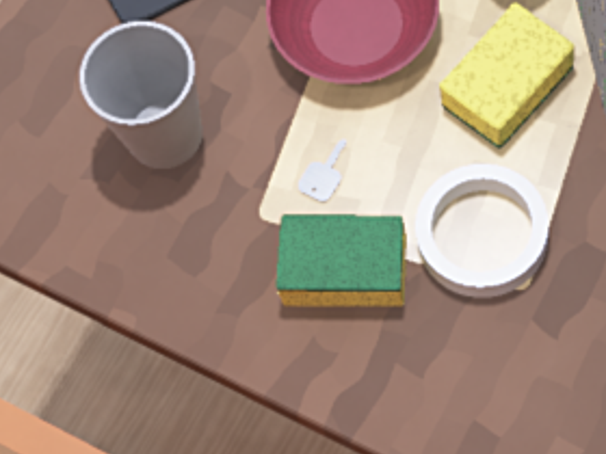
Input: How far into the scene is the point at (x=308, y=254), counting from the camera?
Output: Estimated at 1.41 meters.
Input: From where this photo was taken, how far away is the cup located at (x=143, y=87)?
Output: 1.49 meters.
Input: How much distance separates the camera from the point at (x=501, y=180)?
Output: Somewhere near 1.43 meters.
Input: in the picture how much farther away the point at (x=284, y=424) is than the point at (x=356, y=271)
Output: Looks like 0.81 meters.
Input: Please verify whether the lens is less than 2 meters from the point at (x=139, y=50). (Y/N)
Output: Y
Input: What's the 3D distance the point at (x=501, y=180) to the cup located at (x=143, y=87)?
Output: That's roughly 0.29 meters.
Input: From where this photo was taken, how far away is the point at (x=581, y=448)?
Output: Maybe 1.36 meters.
